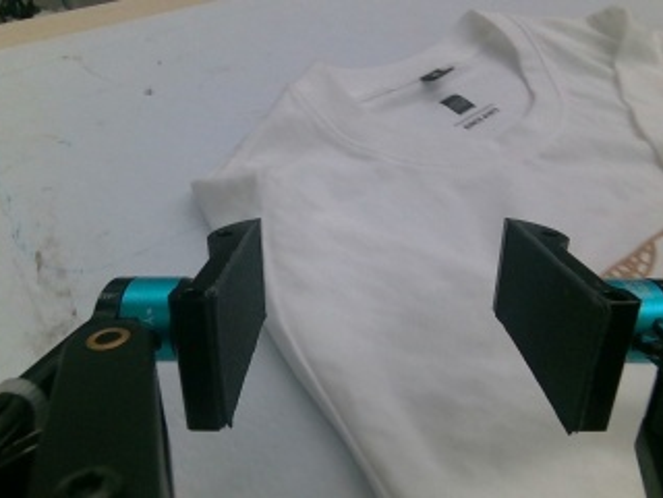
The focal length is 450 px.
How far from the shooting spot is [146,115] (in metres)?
0.257

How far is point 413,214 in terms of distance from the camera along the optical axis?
219 millimetres

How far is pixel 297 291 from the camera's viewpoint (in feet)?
0.618

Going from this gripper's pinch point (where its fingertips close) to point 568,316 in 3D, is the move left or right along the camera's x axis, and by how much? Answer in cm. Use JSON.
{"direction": "right", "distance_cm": 3.1}

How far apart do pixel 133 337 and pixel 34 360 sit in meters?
0.126

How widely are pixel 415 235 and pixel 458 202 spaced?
0.033 m

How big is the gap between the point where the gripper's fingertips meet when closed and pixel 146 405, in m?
0.068

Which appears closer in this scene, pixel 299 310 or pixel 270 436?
pixel 270 436

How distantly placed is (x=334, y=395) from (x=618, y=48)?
13.53 inches

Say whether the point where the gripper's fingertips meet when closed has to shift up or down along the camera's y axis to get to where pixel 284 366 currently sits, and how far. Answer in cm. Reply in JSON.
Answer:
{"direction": "down", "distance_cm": 4.2}

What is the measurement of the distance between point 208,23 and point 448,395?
301mm

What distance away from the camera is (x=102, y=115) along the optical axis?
255mm

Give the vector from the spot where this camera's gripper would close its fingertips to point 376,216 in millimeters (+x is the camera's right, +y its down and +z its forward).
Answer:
(9, -17, 106)

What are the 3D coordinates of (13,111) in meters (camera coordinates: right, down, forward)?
(-0.177, -0.077, 0.253)

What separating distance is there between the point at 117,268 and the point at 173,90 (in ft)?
0.438

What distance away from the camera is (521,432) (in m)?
0.153

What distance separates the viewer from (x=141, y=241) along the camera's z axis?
20.0 centimetres

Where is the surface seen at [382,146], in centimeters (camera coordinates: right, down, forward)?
(2.8, -5.7, 24.9)

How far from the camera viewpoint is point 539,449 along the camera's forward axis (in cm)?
14.9

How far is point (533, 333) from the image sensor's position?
0.093 metres

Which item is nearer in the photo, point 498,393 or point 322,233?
point 498,393

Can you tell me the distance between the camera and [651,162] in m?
0.250

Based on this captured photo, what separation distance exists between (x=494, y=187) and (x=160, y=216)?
0.166 meters

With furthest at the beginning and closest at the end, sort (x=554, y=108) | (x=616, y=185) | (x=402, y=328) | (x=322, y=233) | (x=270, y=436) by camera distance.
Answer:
(x=554, y=108)
(x=616, y=185)
(x=322, y=233)
(x=402, y=328)
(x=270, y=436)

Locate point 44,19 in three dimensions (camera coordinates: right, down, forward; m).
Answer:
(-0.213, -0.170, 0.337)

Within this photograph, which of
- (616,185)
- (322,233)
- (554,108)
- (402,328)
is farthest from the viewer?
(554,108)
